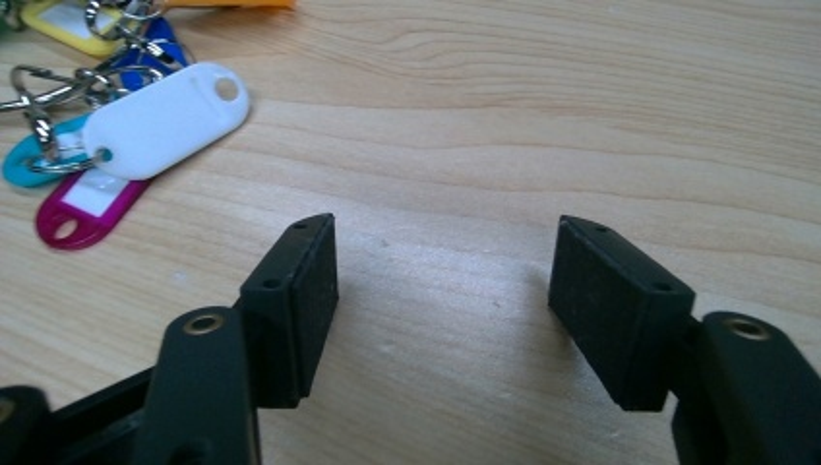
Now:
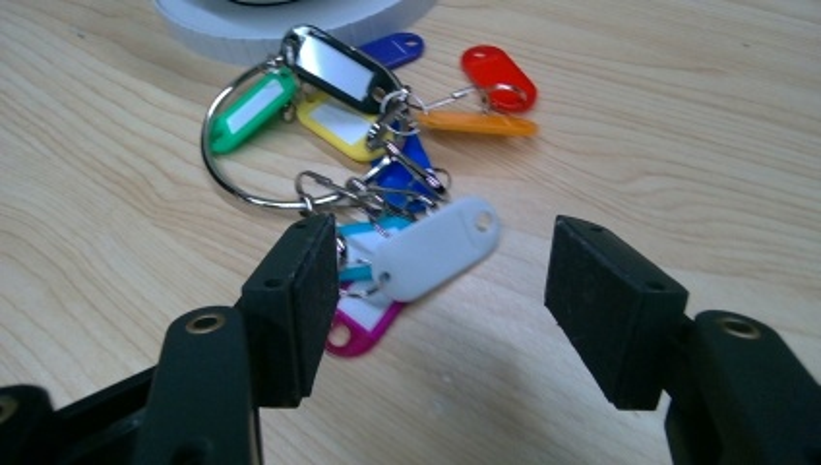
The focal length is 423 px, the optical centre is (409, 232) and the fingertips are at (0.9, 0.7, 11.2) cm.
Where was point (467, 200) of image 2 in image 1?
[200, 66]
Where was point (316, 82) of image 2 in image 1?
out of view
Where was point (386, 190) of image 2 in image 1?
[120, 76]
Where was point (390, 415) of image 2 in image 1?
[123, 297]
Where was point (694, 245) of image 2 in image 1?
[450, 86]
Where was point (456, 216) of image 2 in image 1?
[188, 83]
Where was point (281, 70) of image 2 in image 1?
out of view
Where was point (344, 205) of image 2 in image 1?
[77, 99]
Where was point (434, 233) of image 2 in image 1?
[162, 103]
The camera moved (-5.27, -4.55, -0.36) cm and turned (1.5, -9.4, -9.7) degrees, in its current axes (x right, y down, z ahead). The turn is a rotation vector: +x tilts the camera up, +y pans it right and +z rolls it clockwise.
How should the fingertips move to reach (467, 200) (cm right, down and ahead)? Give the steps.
Match in image 1: (200, 66)
Lens distortion: small
Corrected for the turn = (200, 66) rotated by (-1.5, 9.4, 9.7) degrees = (309, 63)
Shift in x = 309 - 467 = -158 px
Pixels from centre = 309 - 409 = -100 px
Depth = (focal length * move right - pixels from centre * move ahead) / shift = (423 * (-5.27) - (-100) * (-0.36)) / (-158) = (-2229.21 - 36) / (-158) = -2265.21 / (-158) = 14.3 cm
Right of the camera = (x - centre x) * depth / focal length = (467 - 409) * 14.3 / 423 = 2.0 cm
Down from the camera = (y - centre y) * depth / focal length = (200 - 232) * 14.3 / 423 = -1.1 cm
From the fingertips = (right, down, depth) - fingertips = (2.0, -1.1, 14.3) - (0.9, 0.7, 11.2) = (1.1, -1.8, 3.1) cm
Between the fingers? no
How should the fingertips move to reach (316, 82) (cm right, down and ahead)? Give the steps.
Match in image 1: out of view, so can't triangulate
Depth by eye: about 17.4 cm
Right of the camera = (x - centre x) * depth / focal length = (316 - 409) * 17.4 / 423 = -3.8 cm
Down from the camera = (y - centre y) * depth / focal length = (82 - 232) * 17.4 / 423 = -6.2 cm
From the fingertips = (right, down, depth) - fingertips = (-3.8, -6.2, 17.4) - (0.9, 0.7, 11.2) = (-4.7, -6.9, 6.2) cm
Between the fingers? no
